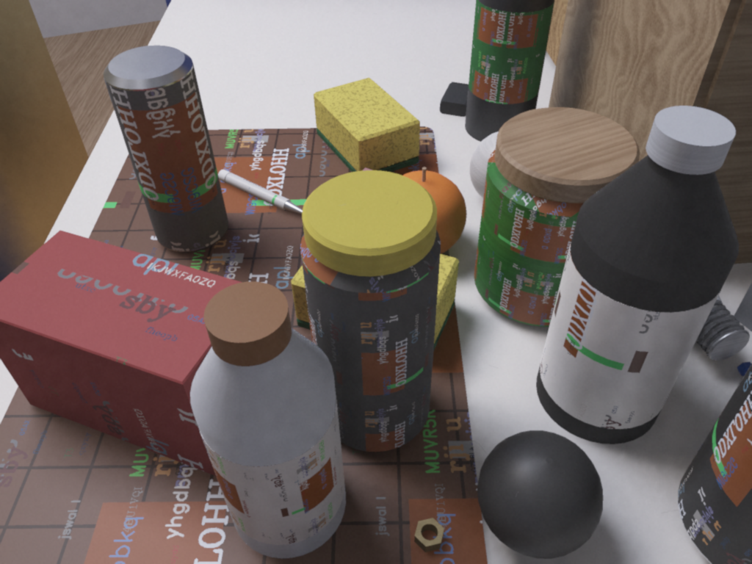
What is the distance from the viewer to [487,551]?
31.6cm

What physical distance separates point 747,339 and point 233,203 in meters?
0.36

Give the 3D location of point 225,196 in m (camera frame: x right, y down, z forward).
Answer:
(-0.119, -0.068, 0.520)

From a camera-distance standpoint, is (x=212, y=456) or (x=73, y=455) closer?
(x=212, y=456)

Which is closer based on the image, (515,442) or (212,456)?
(212,456)

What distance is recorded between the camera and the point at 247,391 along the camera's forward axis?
0.784 feet

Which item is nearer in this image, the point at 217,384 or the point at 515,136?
the point at 217,384

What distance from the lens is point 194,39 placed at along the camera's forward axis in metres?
0.73

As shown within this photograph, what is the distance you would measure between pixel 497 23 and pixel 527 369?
0.884 feet

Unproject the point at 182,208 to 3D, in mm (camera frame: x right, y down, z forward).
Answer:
(-130, -50, 441)

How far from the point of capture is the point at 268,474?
0.850ft

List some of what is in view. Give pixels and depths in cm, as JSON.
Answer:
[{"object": "pen", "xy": [258, 192], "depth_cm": 51.0}, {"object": "bottle", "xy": [640, 282], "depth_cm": 27.6}]

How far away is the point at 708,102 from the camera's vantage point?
36.4cm

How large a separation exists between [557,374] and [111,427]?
0.791 ft

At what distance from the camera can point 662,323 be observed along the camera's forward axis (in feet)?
0.95

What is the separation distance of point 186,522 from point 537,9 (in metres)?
0.42

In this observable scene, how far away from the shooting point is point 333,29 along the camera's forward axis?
74.3 cm

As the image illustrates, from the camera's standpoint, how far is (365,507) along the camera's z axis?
13.07 inches
